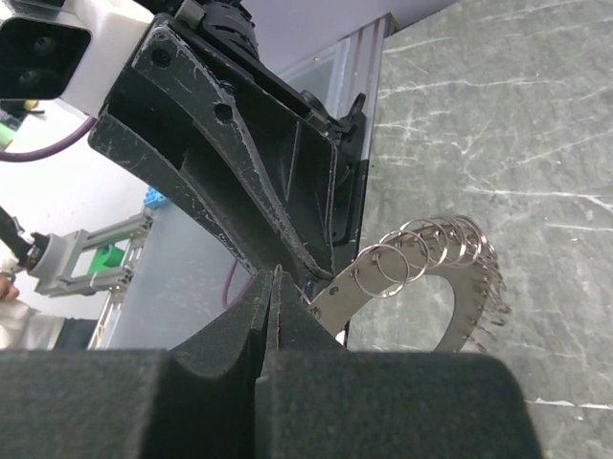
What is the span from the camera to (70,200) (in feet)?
7.689

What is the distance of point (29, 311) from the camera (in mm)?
1029

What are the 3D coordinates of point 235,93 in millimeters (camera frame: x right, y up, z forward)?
(-33, 63, 190)

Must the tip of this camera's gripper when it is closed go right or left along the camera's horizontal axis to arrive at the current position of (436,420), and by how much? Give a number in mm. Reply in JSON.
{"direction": "right", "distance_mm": 21}

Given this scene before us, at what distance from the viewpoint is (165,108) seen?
0.186m

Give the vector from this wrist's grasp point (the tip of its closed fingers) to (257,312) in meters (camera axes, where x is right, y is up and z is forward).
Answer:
(0.000, -0.002, -0.048)

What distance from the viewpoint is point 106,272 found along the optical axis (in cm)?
83.0

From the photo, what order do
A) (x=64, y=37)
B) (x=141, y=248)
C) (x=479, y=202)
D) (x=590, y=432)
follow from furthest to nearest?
(x=141, y=248)
(x=479, y=202)
(x=590, y=432)
(x=64, y=37)

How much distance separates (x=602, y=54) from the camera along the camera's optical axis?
0.397 meters

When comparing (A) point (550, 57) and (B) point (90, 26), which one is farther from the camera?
(A) point (550, 57)

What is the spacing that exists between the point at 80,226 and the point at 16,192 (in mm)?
368

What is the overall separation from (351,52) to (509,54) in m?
0.266

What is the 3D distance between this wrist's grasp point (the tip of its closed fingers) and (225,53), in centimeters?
11.1

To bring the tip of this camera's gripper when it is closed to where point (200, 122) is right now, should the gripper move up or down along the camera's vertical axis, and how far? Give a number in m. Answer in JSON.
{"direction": "up", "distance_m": 0.063}

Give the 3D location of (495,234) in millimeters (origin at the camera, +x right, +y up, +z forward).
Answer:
(170, -5, 381)

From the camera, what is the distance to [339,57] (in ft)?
2.234

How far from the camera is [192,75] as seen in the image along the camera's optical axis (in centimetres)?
16.8

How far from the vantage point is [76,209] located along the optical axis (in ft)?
7.748

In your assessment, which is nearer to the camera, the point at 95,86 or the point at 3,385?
the point at 3,385

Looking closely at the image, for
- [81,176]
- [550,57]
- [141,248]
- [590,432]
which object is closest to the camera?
[590,432]

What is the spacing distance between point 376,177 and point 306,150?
0.308m

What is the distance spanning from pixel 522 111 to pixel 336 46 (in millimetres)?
379

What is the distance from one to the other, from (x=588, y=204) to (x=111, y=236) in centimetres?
87.2

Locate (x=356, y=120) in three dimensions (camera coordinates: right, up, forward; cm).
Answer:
(6.8, 14.9, 56.6)

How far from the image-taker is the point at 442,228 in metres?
0.180

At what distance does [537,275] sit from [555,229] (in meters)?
0.043

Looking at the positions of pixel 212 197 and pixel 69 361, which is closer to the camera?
pixel 69 361
